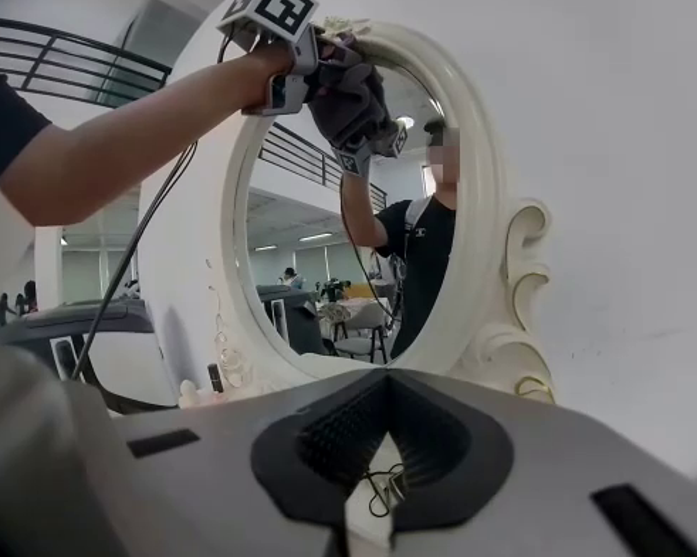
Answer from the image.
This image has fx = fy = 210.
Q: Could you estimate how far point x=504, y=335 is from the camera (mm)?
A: 170 mm
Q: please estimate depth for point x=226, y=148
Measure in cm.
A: 41.7 cm
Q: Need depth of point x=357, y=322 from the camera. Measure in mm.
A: 2391 mm
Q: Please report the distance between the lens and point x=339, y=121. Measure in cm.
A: 28.7 cm
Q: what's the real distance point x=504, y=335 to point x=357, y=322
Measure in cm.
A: 226.5 cm
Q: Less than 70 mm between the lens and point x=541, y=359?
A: No
